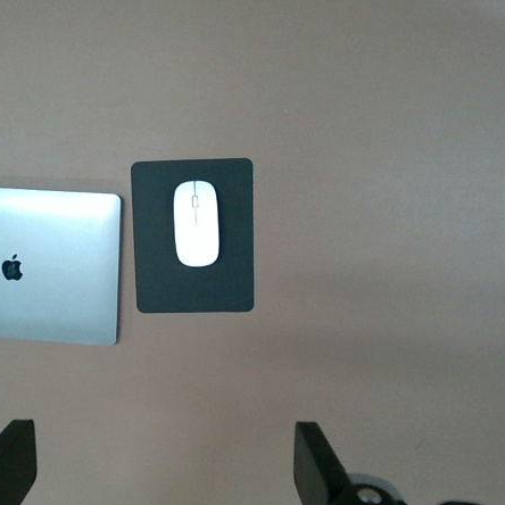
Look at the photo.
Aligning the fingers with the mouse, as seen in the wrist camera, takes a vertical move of 0.132 m up.
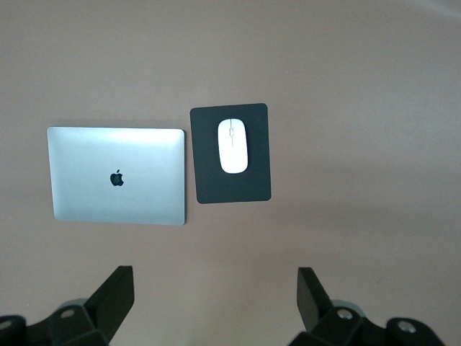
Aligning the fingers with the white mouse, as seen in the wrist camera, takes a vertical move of 0.121 m up.
